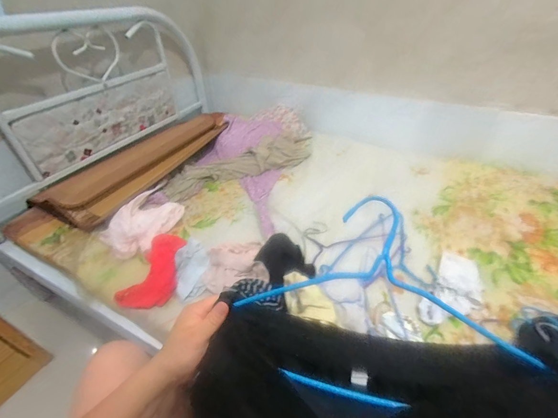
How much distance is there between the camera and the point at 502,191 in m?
1.060

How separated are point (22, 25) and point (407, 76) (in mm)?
1399

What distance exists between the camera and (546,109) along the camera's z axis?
3.432 ft

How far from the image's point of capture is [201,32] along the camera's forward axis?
1.495m

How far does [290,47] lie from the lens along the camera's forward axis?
143.3cm

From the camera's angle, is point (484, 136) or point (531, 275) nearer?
point (531, 275)

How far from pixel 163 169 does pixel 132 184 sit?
0.139 metres

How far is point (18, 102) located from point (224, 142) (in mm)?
732

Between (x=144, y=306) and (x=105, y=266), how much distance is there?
0.708 feet

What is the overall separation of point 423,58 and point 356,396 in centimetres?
133.6

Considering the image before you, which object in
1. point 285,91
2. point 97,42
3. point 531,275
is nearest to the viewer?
point 531,275

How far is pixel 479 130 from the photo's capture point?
1.171 m

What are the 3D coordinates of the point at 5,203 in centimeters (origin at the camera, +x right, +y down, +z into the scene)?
(-94.2, -1.9, 92.5)

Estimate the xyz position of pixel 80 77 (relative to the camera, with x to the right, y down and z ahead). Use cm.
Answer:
(-76.9, -51.1, 104.4)

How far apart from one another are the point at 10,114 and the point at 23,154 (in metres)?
0.150

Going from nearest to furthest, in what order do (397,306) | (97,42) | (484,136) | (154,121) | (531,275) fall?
(397,306) < (531,275) < (97,42) < (484,136) < (154,121)

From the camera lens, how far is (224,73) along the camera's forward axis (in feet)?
5.403

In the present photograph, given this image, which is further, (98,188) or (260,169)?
(260,169)

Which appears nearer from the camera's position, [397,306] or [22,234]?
[397,306]

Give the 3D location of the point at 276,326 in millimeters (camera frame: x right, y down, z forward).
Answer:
(-3, 157, 357)

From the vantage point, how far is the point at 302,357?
35.7cm

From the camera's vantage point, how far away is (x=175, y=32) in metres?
1.406

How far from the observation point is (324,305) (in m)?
0.540
